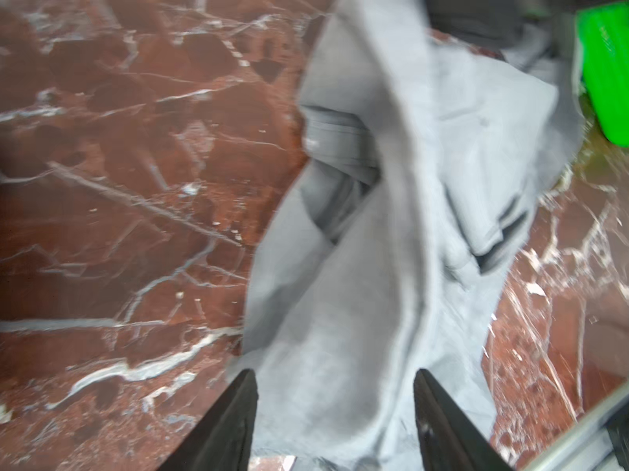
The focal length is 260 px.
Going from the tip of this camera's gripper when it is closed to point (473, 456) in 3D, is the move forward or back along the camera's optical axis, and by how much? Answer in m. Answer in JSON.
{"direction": "back", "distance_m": 0.039}

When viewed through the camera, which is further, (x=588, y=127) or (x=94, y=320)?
(x=588, y=127)

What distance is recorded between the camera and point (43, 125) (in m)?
0.21

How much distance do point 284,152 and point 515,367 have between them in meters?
0.33

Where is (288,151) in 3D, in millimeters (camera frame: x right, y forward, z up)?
(-23, 248, 73)

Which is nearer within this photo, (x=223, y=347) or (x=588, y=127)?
(x=223, y=347)

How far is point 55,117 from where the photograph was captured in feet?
0.70

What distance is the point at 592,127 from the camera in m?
0.36

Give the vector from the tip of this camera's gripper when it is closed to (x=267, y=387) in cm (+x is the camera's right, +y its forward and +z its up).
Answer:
(-3.5, 6.8, -3.4)

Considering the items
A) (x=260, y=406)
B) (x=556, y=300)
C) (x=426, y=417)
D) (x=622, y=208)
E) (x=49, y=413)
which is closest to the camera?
(x=426, y=417)

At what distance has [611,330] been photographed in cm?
31.6

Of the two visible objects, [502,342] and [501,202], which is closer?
[501,202]

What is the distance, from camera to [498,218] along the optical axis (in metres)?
0.23

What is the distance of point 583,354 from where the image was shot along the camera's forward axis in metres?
0.30

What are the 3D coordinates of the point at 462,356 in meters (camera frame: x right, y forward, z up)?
(0.144, 0.244, -0.109)

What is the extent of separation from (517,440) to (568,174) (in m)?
0.32

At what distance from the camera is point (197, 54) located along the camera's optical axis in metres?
0.24

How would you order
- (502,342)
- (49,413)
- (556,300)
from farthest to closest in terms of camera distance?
(556,300), (502,342), (49,413)

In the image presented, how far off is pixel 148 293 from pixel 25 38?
19.8 centimetres

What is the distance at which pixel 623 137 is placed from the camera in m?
0.34

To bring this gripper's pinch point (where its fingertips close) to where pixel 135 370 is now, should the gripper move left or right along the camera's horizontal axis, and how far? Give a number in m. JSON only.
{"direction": "left", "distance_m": 0.135}

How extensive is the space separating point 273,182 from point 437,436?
208 millimetres

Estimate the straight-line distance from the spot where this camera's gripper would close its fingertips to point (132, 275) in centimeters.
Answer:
18.4

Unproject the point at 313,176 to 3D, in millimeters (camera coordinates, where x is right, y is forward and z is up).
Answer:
(0, 235, 49)

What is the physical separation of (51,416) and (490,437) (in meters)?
0.37

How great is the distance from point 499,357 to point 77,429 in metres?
0.37

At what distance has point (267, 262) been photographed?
222mm
